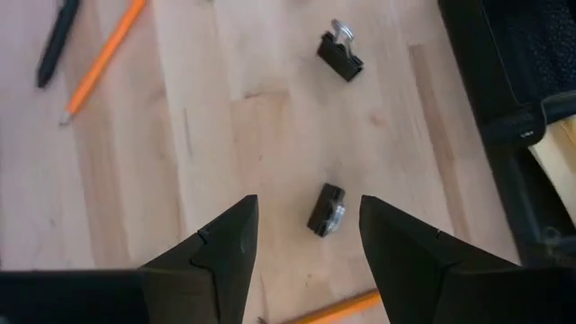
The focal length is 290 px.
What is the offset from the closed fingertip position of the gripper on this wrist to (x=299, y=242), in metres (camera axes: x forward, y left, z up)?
(0.089, 0.002, -0.037)

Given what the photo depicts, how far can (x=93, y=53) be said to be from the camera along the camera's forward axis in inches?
8.76

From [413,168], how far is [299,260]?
0.10m

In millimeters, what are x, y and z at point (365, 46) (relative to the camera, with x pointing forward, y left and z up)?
(210, -57, 82)

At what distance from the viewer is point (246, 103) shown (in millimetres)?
211

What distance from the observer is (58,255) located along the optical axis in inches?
8.18

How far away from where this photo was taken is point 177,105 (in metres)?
0.21

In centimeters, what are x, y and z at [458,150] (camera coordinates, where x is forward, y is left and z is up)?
(19.8, -11.7, 0.6)

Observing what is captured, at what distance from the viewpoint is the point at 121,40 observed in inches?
8.69

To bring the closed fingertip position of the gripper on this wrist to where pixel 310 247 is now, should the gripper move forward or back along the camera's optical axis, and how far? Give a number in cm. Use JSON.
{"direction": "forward", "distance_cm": 8.8}

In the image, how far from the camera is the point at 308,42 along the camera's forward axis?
0.697 ft

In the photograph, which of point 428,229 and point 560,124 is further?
point 560,124

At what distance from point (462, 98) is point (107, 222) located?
0.27m

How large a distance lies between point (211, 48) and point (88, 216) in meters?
0.15

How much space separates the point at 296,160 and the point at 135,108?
12.5 centimetres

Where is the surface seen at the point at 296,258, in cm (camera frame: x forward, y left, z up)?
(19.7, -0.7, -6.6)

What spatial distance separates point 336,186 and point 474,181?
3.68 inches

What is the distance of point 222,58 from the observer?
0.706 ft

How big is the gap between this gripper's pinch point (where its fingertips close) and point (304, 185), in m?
0.09

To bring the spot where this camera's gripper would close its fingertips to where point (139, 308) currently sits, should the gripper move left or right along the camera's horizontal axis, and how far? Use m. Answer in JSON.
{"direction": "left", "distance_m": 0.028}

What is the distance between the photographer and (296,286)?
195mm

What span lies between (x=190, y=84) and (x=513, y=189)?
234mm

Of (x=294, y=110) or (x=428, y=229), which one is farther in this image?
(x=294, y=110)

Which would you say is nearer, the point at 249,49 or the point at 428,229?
the point at 428,229

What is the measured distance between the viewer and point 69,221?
0.689 ft
